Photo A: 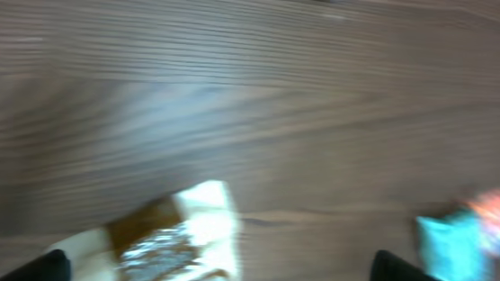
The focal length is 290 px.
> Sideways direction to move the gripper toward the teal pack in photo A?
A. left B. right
B.
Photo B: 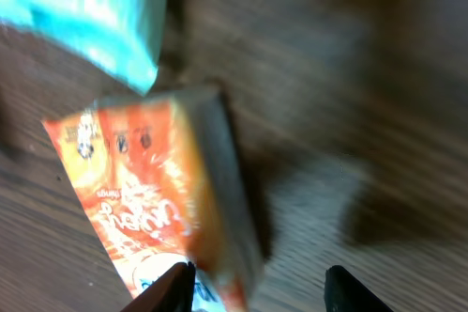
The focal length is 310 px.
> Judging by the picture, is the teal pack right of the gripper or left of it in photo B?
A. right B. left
B.
